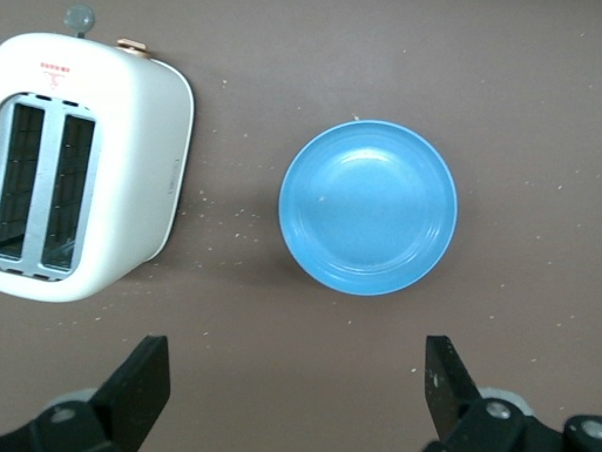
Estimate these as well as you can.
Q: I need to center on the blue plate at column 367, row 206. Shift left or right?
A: Right.
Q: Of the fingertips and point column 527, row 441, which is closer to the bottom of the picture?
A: Point column 527, row 441.
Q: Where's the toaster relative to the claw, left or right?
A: Left.
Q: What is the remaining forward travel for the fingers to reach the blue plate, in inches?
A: About 14.0 inches.
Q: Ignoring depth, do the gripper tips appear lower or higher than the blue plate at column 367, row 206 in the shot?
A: Lower.
